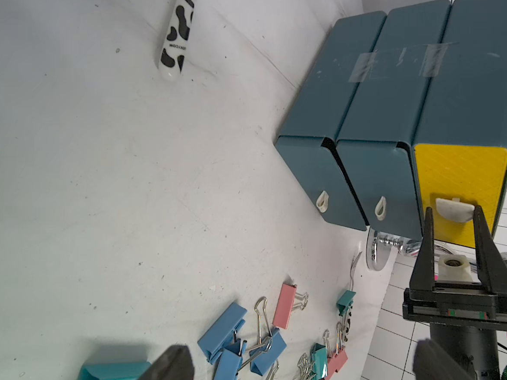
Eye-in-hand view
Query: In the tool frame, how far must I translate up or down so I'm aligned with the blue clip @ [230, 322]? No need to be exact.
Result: Down 6 inches.
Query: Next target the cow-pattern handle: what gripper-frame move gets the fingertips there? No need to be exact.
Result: Left 3 inches, up 3 inches, forward 7 inches.
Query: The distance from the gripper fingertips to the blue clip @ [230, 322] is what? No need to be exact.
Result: Around 9 inches.
